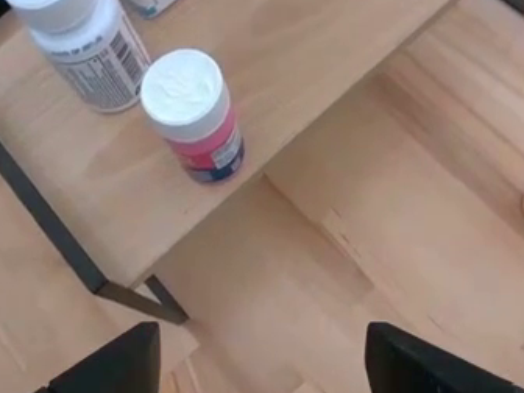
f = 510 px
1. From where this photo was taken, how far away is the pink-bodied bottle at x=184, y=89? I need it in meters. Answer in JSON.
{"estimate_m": 0.226}
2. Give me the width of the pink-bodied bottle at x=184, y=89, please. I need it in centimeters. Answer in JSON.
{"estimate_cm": 3.5}
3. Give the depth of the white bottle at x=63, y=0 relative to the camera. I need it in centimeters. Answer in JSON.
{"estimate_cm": 23.3}
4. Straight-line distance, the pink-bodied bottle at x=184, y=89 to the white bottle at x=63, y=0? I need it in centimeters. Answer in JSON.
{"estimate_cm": 7.3}
